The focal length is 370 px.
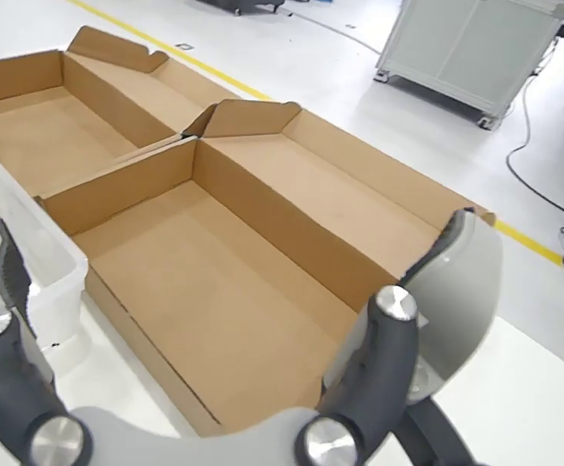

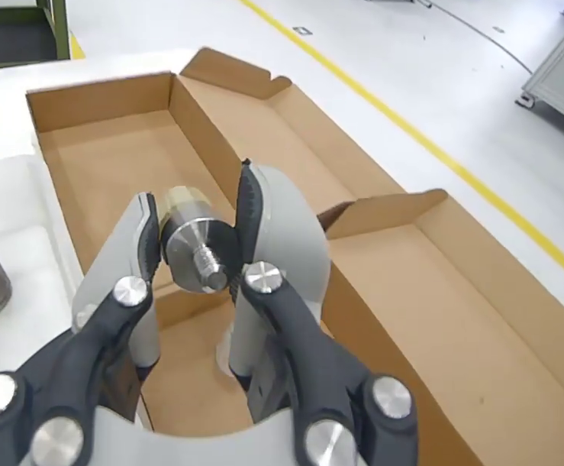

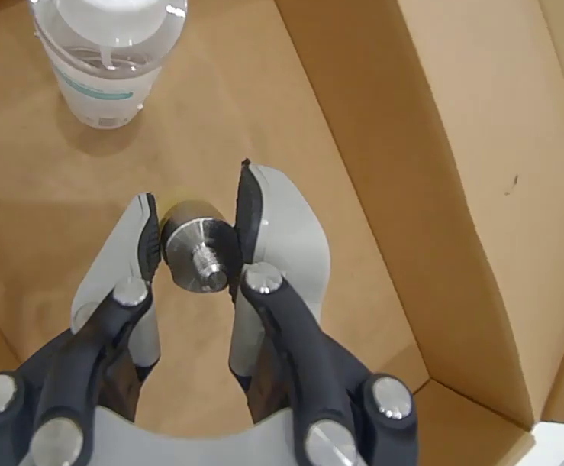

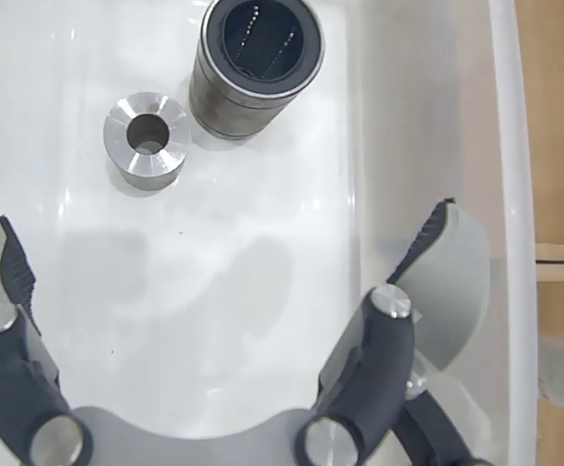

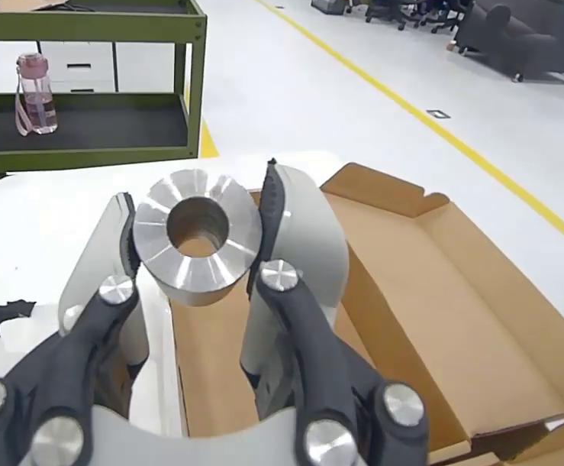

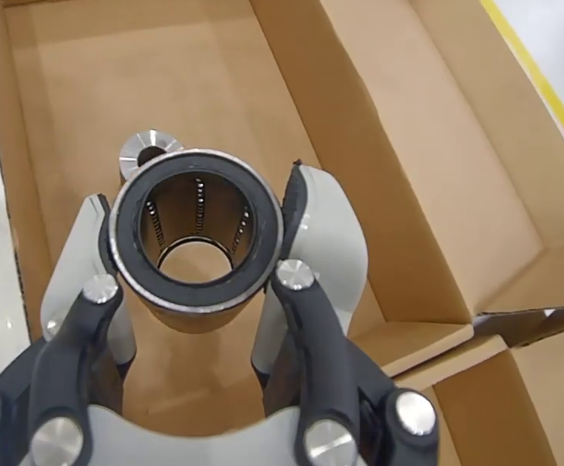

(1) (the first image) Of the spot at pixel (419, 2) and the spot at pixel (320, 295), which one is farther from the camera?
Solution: The spot at pixel (419, 2).
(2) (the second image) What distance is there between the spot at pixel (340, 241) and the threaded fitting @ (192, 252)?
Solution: 30.9 centimetres.
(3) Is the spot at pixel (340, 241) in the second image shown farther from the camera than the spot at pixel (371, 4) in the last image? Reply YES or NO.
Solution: YES.
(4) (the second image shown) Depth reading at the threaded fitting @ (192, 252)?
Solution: 11.1 centimetres.
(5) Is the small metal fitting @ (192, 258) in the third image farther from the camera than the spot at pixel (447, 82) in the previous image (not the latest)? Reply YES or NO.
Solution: NO.
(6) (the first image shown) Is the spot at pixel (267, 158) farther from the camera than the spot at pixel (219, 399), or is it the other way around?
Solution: The spot at pixel (267, 158).
